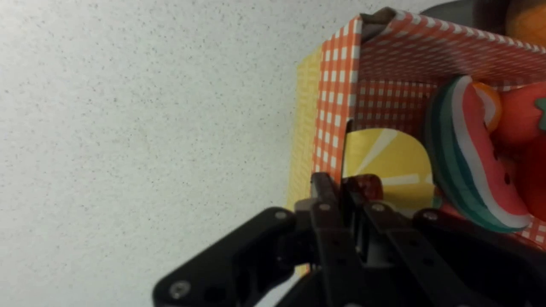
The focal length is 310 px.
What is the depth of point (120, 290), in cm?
39.8
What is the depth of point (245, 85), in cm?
28.5
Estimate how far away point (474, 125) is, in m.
0.227
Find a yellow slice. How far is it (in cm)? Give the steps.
Position in the image: (385, 154)
Endpoints: (346, 138), (433, 191)
Size in the image = sqrt((433 - 346)^2 + (191 - 138)^2) = 102 px
Real size ≈ 5.0 cm
Distance = focal length * real size / size in the image = 310 * 5.0 / 102 = 15.2 cm
